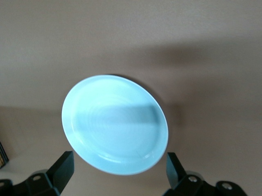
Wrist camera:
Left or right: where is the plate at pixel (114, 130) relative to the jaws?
Left.

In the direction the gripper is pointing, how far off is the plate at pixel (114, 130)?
11.9cm.

